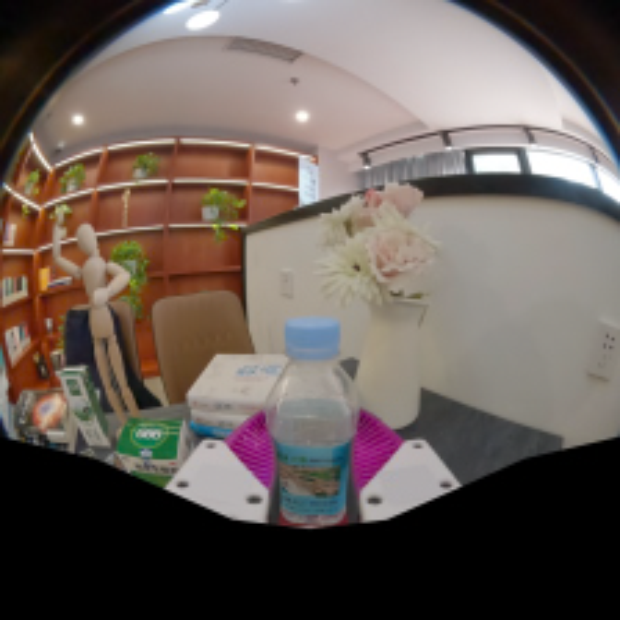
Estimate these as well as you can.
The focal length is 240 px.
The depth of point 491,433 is 27.0 centimetres.
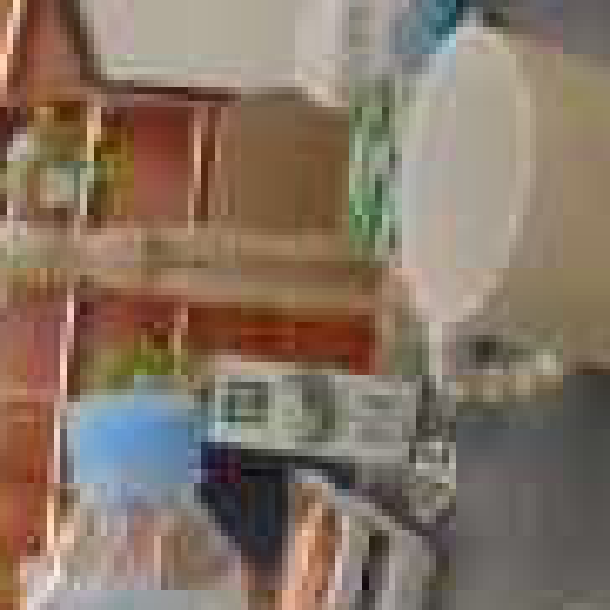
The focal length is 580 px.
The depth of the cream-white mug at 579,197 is 11.2 centimetres.
